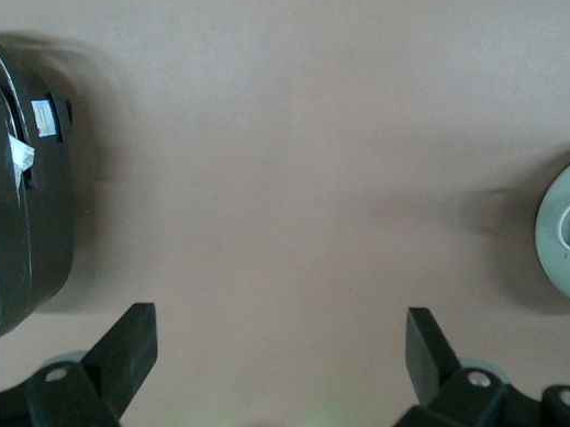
### how far is the hand from the big black rice cooker at (3, 220) at the finger tips
Options: 438 millimetres | 630 millimetres
438 millimetres

